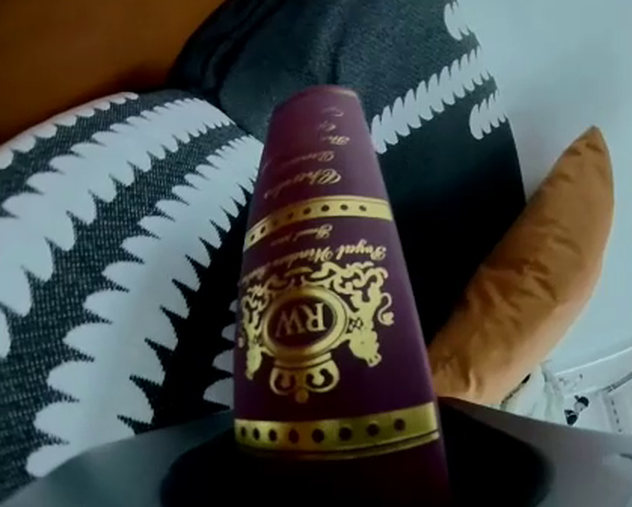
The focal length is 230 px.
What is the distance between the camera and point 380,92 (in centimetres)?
24.0

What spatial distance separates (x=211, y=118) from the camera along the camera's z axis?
0.228m

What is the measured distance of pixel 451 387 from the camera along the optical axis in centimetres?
21.5

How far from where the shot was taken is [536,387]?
0.366 metres

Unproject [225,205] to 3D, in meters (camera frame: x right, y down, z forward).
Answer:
(-0.069, -0.037, 0.175)

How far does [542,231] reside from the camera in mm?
223

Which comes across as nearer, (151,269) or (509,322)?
(151,269)

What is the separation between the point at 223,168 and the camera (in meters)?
0.197

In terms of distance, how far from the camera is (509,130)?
264 mm

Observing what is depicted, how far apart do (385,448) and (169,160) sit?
0.208 meters

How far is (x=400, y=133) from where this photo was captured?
266mm

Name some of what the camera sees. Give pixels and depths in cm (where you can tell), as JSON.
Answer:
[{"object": "maroon book", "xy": [320, 316], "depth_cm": 8.3}, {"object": "striped seat", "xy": [46, 349]}]

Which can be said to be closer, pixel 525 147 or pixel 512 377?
pixel 512 377

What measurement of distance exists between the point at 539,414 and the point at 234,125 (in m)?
0.913

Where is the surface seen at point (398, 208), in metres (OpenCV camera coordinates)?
(0.121, -0.069, 0.325)

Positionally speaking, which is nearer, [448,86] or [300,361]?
[300,361]

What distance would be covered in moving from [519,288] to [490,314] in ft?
0.172

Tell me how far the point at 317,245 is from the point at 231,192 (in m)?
0.123
